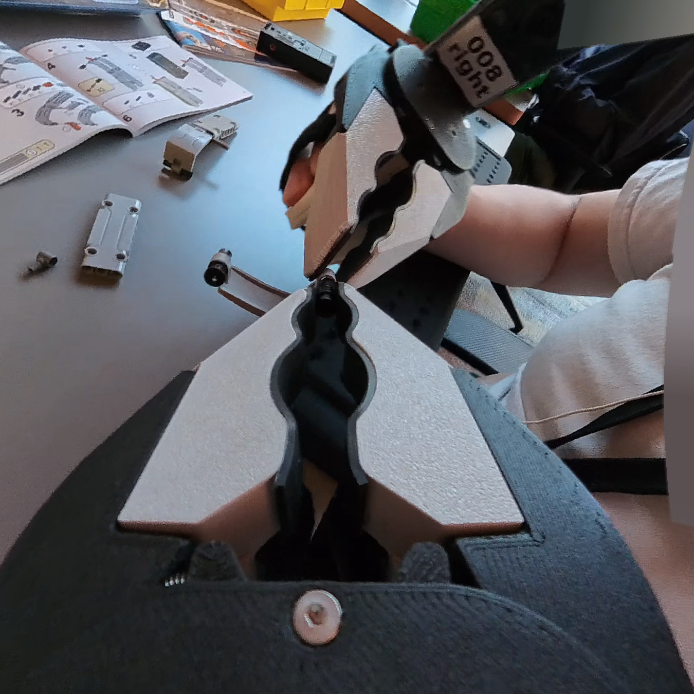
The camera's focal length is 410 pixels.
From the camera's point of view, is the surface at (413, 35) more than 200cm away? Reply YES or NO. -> NO
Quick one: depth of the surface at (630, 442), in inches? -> 8.3in
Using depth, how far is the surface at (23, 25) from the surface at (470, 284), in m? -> 1.634m
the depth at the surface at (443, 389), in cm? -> 9.1cm
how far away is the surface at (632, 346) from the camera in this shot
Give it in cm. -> 23.8cm
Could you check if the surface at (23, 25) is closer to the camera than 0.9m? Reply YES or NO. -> YES
